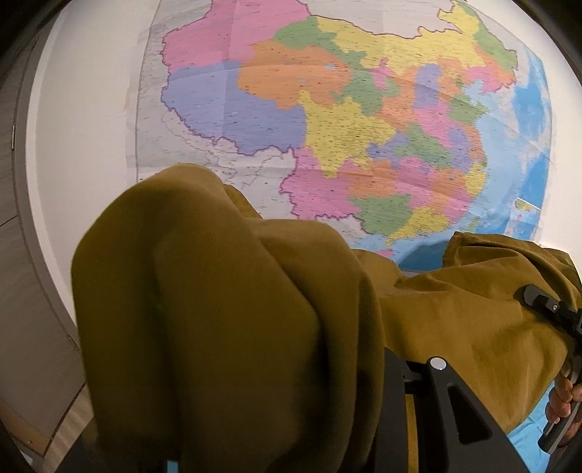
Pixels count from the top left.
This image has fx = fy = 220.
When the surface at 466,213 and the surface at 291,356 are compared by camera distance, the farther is the surface at 466,213.
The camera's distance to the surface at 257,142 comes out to 31 centimetres.
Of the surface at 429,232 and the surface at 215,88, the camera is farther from the surface at 429,232.
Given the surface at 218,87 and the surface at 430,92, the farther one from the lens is the surface at 218,87.
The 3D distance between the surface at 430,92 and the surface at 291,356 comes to 38 centimetres.
